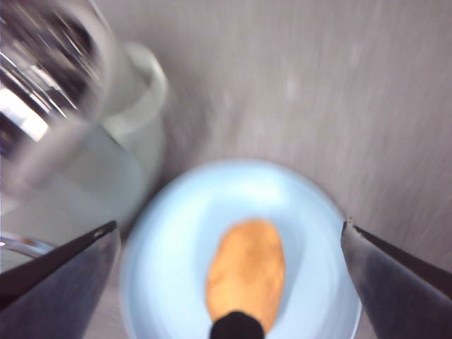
Would you need to slide right to line up with the plate at (176, 233)? Return a boolean.
False

need to line up on the potato at (245, 275), how much each way
In mm, please. Leave out the unit. Positive means left and down.
(-10, 85)

How much up or down, in gripper terms, separates the jaws' aim from the plate at (176, 233), in mm? Leave out the unit. Count down as positive.
97

Along the approach direction, how far must the gripper still advance to reach the potato at (245, 275), in mm? Leave out the unit.
74

Tell me the distance from the camera to the plate at (176, 233). In mm, please. Leave out the unit.
308

